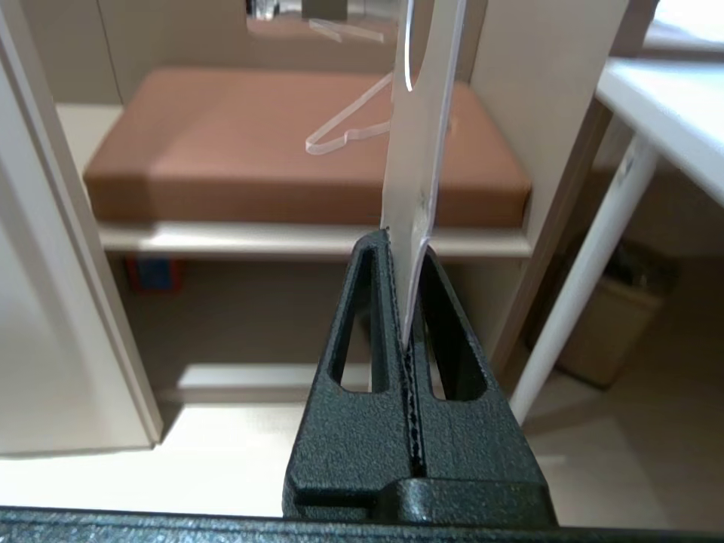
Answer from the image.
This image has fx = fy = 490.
<question>Checking: how far is the point at x=116, y=112 from my camera right now, in inches?</question>
<answer>41.1</answer>
<question>Guess how far the point at x=181, y=480 is from the lens. [inches]</question>
<answer>34.5</answer>
<question>closer to camera: the point at x=120, y=332 or the point at x=135, y=41?</question>
<answer>point at x=120, y=332</answer>
